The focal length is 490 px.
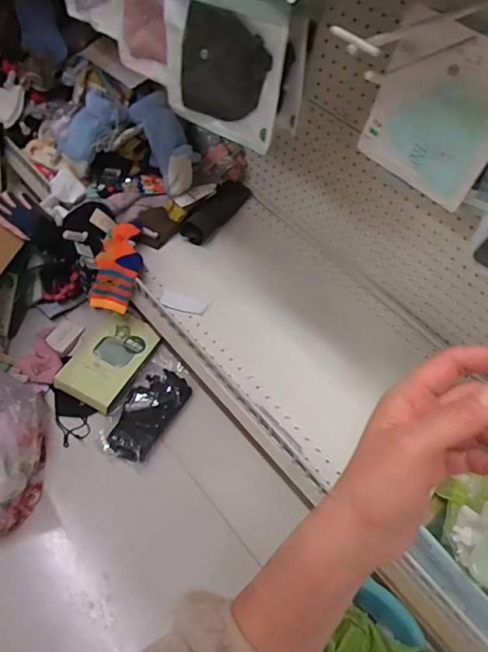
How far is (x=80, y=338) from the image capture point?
3.342ft

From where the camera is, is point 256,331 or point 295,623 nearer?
point 295,623

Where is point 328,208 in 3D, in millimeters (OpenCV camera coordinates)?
(177, -246, 1024)

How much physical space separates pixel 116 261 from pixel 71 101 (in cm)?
43.5

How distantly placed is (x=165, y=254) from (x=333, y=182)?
370mm

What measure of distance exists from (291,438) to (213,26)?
59.4 cm

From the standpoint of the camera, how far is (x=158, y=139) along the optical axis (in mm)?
1026

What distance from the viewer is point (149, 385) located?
96.7 centimetres

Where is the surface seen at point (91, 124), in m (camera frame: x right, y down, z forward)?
(-0.320, -0.420, 1.021)

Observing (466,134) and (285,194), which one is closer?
(466,134)

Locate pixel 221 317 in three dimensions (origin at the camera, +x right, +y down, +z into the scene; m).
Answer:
(-0.043, -0.017, 0.948)

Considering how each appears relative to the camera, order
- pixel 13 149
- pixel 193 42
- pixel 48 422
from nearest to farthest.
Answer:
pixel 193 42, pixel 48 422, pixel 13 149

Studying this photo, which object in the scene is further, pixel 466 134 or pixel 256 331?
pixel 256 331

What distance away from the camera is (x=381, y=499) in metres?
0.258

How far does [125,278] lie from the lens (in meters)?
0.961

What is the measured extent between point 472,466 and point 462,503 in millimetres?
421

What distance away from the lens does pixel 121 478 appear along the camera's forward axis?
2.886 feet

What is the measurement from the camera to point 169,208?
1.045 metres

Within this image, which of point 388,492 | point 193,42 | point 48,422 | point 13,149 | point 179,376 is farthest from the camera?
point 13,149

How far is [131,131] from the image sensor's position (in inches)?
40.36

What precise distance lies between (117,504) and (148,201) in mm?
630

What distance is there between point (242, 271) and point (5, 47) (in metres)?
0.785

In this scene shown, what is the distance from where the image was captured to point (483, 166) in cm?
52.5
